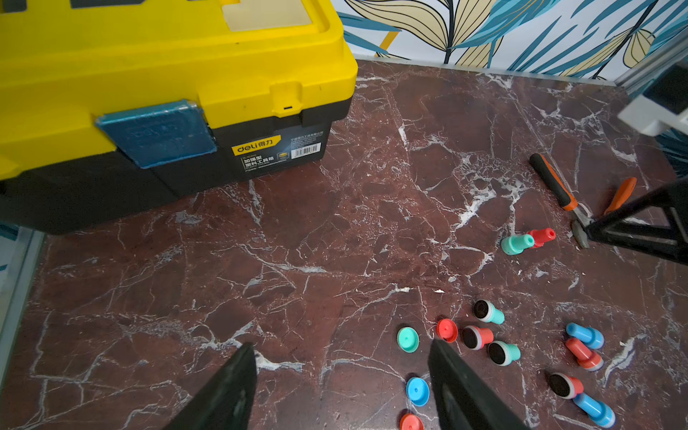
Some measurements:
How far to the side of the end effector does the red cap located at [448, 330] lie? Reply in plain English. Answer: The lateral move that lines the hand up with the red cap located at [448, 330] is 13.8 cm right.
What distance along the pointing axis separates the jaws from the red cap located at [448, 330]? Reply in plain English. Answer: The red cap located at [448, 330] lies ahead of the gripper tips, along the gripper axis, by 15.7 cm.
